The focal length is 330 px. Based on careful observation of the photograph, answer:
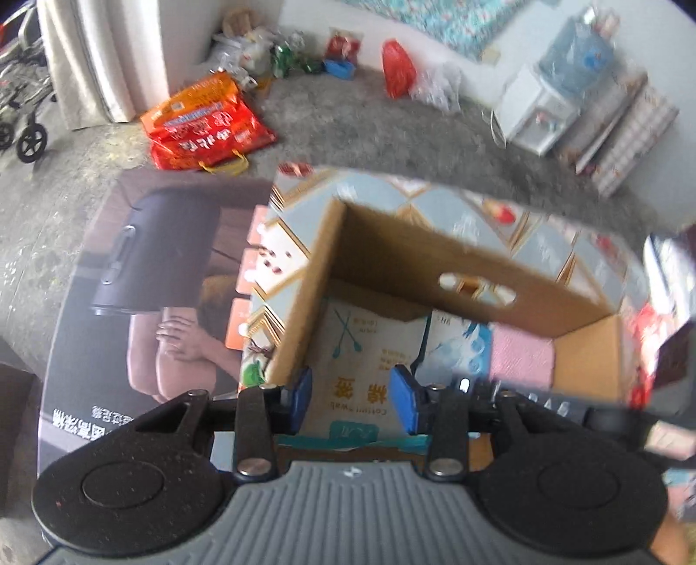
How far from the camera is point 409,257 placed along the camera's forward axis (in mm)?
248

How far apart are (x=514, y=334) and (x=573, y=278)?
0.20 meters

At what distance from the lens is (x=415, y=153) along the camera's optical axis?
3.605 ft

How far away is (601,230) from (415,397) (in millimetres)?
1742

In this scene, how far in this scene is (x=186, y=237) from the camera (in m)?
0.35

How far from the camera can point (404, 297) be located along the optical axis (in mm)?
305

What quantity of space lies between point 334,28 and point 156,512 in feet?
5.86

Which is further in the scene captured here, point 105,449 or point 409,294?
point 409,294

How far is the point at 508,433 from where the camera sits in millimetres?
72

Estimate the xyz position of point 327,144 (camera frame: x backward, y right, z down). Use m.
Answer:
(-1.021, -0.082, -0.526)

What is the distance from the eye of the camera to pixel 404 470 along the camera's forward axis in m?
0.06

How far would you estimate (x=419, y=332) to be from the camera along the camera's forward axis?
27.5 cm

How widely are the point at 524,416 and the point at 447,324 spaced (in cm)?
21.2

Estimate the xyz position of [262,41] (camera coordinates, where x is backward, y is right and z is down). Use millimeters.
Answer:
(-1094, -402, -1171)

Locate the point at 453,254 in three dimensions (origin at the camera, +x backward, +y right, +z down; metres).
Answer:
(-0.232, 0.076, -0.033)

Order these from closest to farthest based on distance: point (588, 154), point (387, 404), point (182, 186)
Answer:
1. point (387, 404)
2. point (182, 186)
3. point (588, 154)

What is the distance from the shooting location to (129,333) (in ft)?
0.96

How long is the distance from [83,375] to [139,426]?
31.1 cm

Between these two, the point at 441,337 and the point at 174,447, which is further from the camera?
the point at 441,337

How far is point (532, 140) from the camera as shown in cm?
128.3

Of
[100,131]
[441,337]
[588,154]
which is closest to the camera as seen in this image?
[441,337]

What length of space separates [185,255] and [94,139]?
1098mm

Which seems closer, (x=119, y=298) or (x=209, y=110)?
(x=119, y=298)
